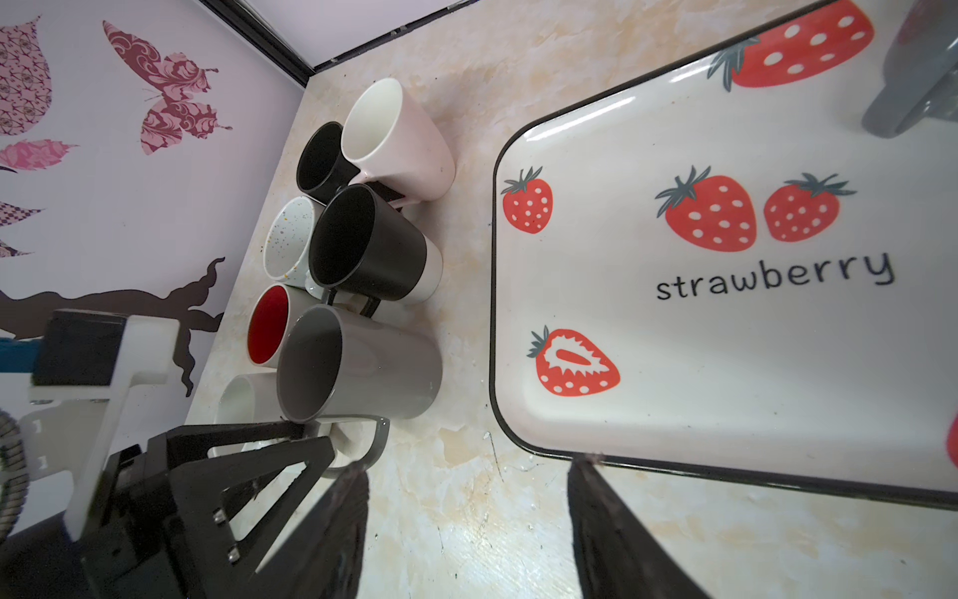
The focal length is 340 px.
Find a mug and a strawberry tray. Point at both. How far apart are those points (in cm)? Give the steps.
Mug: at (394, 142), depth ≈ 29.4 cm
Strawberry tray: at (726, 242), depth ≈ 21.6 cm
Offset in the image plane ≈ 24.8 cm
Depth offset = 29.4 - 21.6 = 7.8 cm
Straight-line distance = √(offset in the image plane² + depth offset²) = √(24.8² + 7.8²) = 26.0 cm
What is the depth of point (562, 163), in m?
0.299
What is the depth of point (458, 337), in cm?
31.7
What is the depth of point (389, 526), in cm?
30.2
